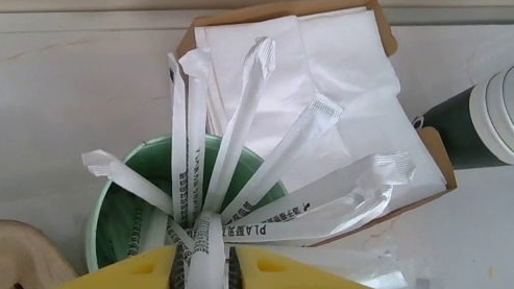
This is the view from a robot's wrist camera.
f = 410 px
If someone said the brown cardboard carrier at pixel x=258, y=14 is to the right of the mint-green cup at pixel x=107, y=231 in this photo, would they be wrong? Answer in JSON.
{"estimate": "no"}
With 12 o'clock as straight ahead, which is closer to the direction of the mint-green cup at pixel x=107, y=231 for a viewer in front of the camera looking back at it: 9 o'clock or 3 o'clock? Answer in JSON.
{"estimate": "3 o'clock"}
After turning the picture upside down, would the brown cardboard carrier at pixel x=258, y=14 end up nearer the bottom edge than the mint-green cup at pixel x=107, y=231? Answer in JSON.
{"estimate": "yes"}
